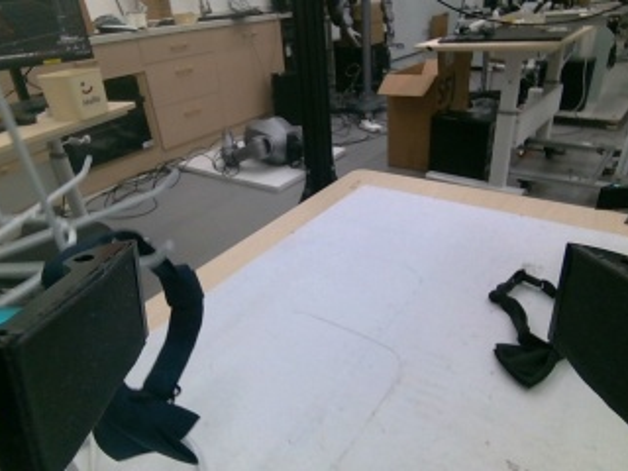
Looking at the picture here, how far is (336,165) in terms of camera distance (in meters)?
2.69

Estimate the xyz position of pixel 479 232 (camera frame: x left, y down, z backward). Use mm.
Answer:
(-219, -4, -567)

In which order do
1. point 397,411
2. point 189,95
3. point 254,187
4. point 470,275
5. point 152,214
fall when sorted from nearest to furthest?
point 397,411, point 470,275, point 152,214, point 254,187, point 189,95

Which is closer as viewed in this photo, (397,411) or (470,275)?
(397,411)

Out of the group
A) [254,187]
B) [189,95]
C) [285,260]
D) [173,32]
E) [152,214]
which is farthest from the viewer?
[189,95]

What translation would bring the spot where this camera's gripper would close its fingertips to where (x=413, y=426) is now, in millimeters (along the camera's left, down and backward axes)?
(-69, 139, -212)

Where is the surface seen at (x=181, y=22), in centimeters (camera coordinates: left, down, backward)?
(91.1, -146.3, -289.0)

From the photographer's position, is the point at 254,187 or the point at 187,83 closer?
the point at 254,187

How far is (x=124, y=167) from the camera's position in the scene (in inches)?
106.77

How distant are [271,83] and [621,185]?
337.2 cm

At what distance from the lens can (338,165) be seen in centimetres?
268.6

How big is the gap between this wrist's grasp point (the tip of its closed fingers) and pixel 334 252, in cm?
43.9

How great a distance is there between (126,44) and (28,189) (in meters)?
1.29

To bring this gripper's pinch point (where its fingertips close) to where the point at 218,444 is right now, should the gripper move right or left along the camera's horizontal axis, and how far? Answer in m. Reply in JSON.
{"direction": "left", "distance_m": 0.080}

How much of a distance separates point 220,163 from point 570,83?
2470 millimetres

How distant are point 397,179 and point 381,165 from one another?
6.141 ft

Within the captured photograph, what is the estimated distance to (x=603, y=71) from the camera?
3043 millimetres

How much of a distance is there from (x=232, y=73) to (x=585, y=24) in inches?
89.33

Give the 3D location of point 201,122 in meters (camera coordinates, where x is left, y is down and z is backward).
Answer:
(0.825, -0.823, -3.086)

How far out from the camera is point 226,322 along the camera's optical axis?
1.467ft

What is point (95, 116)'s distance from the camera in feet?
4.70

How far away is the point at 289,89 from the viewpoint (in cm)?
324.0

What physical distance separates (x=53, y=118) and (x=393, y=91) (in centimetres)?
159.8

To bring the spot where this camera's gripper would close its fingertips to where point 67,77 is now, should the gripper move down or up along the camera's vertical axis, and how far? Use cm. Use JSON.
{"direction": "up", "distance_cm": 50.6}

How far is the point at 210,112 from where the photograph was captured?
313.4cm

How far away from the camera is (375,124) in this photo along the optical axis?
3379 mm

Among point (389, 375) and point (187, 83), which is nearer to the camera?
point (389, 375)
